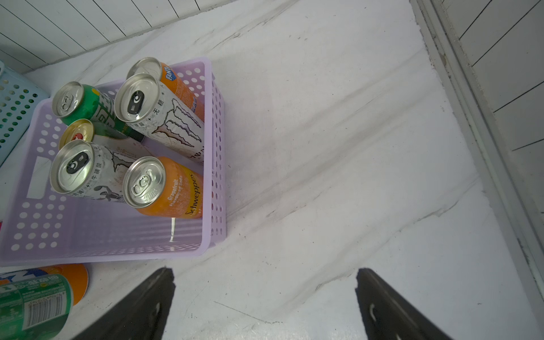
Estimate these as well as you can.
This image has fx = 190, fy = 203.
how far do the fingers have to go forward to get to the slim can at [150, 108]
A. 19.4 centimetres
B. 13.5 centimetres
B

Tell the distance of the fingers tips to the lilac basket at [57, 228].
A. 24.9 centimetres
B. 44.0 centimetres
B

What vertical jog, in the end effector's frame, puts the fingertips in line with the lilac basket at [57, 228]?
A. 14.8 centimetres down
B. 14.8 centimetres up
A

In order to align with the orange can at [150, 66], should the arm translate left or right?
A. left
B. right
A

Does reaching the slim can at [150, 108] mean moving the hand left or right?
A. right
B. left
B

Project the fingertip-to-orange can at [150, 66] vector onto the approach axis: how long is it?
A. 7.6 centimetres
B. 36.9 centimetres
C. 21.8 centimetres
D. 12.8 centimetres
C

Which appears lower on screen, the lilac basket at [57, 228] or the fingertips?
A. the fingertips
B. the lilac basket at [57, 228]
A

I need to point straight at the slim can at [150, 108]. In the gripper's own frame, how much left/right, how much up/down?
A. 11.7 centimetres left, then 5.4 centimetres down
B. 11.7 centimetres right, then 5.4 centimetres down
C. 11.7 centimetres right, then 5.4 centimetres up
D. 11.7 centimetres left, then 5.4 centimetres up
D

